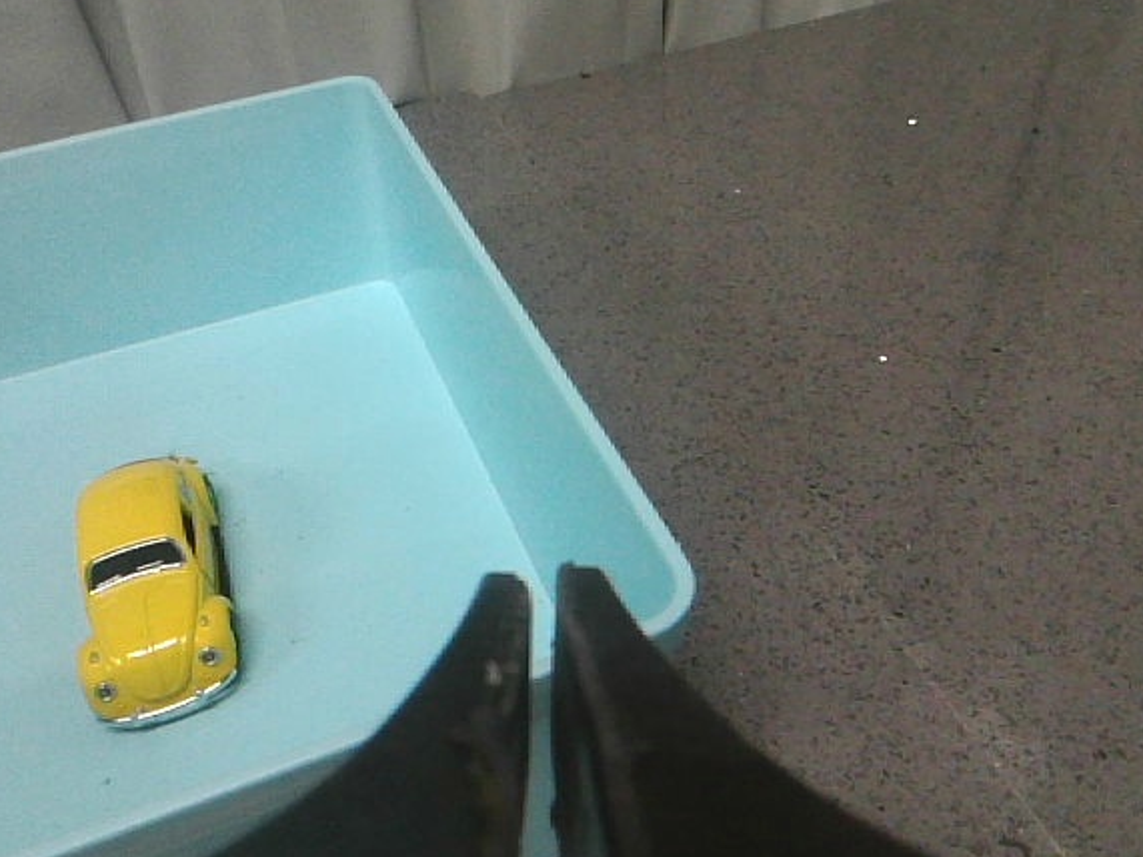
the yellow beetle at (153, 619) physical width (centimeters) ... 4.7
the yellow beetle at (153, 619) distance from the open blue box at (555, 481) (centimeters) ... 13.2
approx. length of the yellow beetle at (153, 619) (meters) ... 0.089
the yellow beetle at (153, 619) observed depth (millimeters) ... 306
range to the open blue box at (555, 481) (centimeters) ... 28.9
